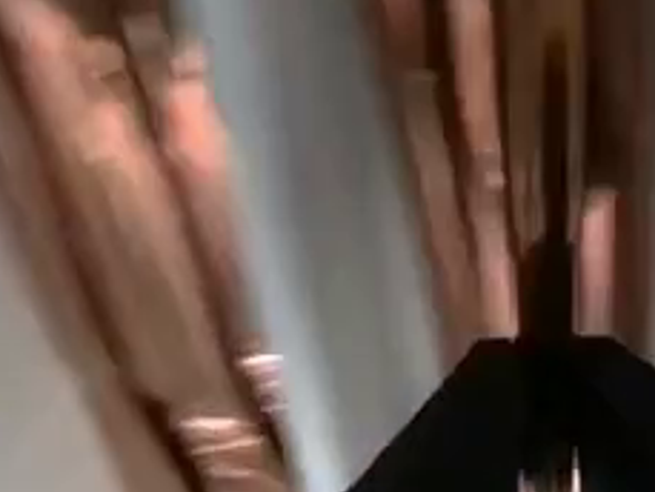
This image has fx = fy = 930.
Along the camera's viewing axis, the point at (493, 221) is 12.3 centimetres out.
Measured in 3D, the distance from the point at (453, 233) to the point at (155, 476) is 6.7 centimetres.
The estimated depth of the point at (253, 7) from the camera is 11.4 centimetres.
